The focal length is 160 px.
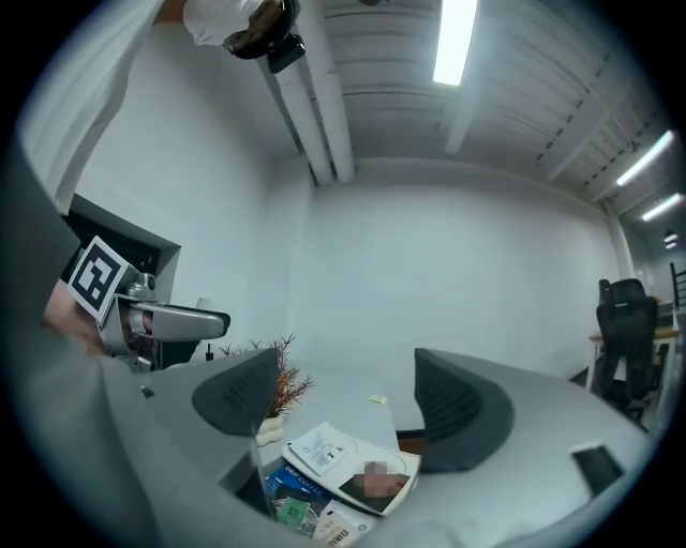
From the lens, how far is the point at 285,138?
1.21 meters

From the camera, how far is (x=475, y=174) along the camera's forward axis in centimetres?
125.1

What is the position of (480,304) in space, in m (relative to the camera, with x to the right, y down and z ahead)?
(1.058, 0.256, 1.025)

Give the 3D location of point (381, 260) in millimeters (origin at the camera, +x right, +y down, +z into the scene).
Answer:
(289, -87, 1250)

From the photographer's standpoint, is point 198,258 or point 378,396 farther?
point 198,258

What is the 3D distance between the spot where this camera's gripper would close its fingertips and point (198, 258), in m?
1.05

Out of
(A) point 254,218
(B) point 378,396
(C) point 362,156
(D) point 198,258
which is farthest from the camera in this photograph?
(C) point 362,156

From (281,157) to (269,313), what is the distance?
1.52 m

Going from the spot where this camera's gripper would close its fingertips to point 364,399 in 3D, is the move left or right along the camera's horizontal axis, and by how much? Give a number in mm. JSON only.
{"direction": "right", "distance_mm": 89}

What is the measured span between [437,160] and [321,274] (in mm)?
1555

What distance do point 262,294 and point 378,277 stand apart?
89.5 cm

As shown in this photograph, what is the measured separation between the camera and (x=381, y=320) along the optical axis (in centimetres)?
114.7

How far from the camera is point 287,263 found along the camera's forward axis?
1.16 meters

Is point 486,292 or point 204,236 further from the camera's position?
point 486,292

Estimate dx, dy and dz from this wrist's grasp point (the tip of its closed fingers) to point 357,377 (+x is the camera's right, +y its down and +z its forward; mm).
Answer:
(78, 516, 671)

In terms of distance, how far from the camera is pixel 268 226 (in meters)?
1.26

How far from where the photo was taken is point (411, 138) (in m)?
1.35

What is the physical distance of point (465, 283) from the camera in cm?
108.5

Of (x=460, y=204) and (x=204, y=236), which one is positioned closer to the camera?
(x=204, y=236)

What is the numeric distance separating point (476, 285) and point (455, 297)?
0.712ft

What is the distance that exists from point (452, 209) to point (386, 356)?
4.451 ft

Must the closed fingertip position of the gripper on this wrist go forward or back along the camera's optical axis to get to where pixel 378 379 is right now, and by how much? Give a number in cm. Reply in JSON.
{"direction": "forward", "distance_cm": 63.2}

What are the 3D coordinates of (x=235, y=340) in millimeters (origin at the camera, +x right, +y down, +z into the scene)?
(-773, 493, 972)

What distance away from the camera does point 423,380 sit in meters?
0.07

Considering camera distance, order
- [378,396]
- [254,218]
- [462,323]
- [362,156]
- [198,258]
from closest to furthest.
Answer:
[378,396] < [198,258] < [462,323] < [254,218] < [362,156]

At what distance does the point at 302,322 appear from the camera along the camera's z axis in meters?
1.24

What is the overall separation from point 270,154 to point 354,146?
859 millimetres
